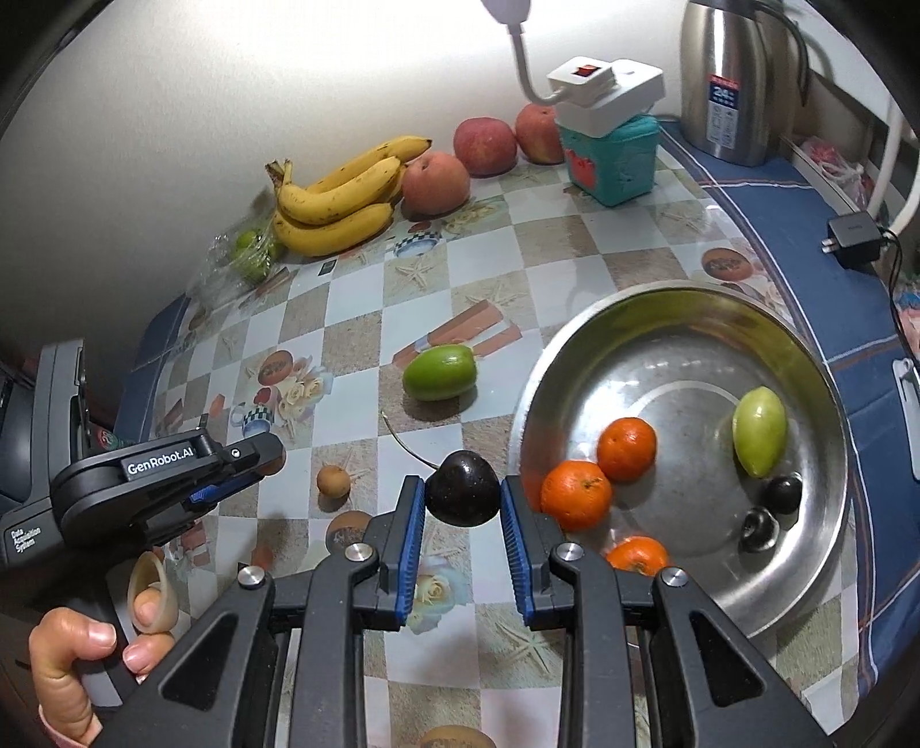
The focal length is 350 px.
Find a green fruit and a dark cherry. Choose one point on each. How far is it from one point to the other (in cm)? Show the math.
Green fruit: pixel (439, 371), depth ≈ 23.0 cm
Dark cherry: pixel (463, 489), depth ≈ 11.3 cm
Difference in the image plane ≈ 4.9 cm
Depth difference = 23.0 − 11.3 = 11.7 cm
Distance = √(difference in the image plane² + depth difference²) = √(4.9² + 11.7²) = 12.7 cm
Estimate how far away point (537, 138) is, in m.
0.30
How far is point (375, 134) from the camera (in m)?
0.36
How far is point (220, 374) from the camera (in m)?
0.37
